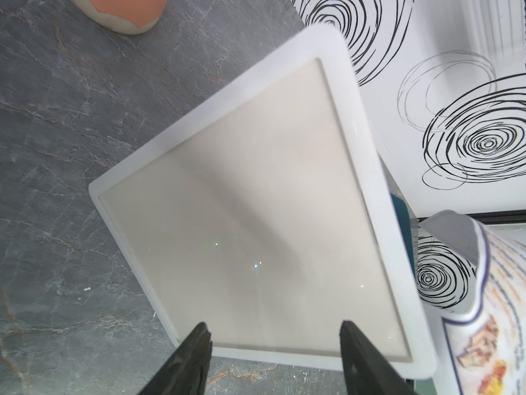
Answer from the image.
Turn the image a quarter turn counterclockwise. Which of the DIM SUM INN menu at (518, 361) or the orange mug at (128, 17) would then be further left?
A) the DIM SUM INN menu
B) the orange mug
B
A time-of-flight sensor at the camera times light round trips. Which gives the longer round trip: the orange mug at (128, 17) or the DIM SUM INN menu at (518, 361)?
A) the orange mug
B) the DIM SUM INN menu
A
If this photo were flipped vertically, which side would the DIM SUM INN menu at (518, 361) be on, right or left?
A) left
B) right
B
If the orange mug at (128, 17) started tipping sideways toward the DIM SUM INN menu at (518, 361), which side of the orange mug at (128, 17), left or right as the camera sees it, would need a brace?
A) right
B) left
A
